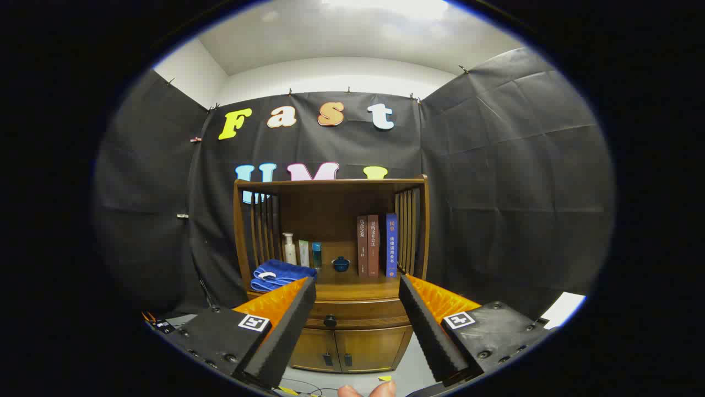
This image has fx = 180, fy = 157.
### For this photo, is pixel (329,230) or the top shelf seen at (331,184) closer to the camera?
the top shelf seen at (331,184)

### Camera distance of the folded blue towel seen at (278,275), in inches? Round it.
20 inches

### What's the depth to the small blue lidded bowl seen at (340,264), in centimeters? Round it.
68 centimeters

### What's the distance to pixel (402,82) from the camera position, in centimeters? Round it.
138 centimeters

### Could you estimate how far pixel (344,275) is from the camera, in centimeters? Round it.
64 centimeters

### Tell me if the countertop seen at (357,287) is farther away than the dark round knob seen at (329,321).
yes

